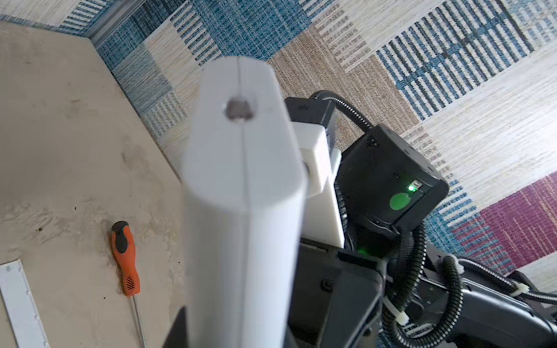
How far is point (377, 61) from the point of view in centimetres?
69.6

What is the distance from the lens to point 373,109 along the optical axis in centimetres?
72.0

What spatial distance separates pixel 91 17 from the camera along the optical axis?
0.689 metres

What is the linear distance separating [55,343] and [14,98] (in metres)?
0.331

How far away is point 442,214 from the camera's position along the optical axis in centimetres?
75.9

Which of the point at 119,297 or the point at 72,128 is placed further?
the point at 72,128

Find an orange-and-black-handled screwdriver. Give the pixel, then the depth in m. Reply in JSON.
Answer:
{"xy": [128, 274], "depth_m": 0.476}

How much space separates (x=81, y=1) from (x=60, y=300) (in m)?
0.560

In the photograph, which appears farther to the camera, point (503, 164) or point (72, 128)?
point (503, 164)

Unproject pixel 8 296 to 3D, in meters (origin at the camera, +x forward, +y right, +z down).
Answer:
(0.328, -0.285, 0.122)

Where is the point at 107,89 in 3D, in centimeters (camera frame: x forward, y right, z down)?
(68.1, -38.1, -17.4)

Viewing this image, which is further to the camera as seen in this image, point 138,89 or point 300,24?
point 138,89

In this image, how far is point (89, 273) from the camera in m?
0.436

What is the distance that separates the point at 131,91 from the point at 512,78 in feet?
2.632

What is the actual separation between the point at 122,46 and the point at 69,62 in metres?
0.167

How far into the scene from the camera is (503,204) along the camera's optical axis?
0.741 m

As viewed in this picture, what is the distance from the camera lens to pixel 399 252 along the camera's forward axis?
269mm

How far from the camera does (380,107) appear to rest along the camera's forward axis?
71.8 centimetres
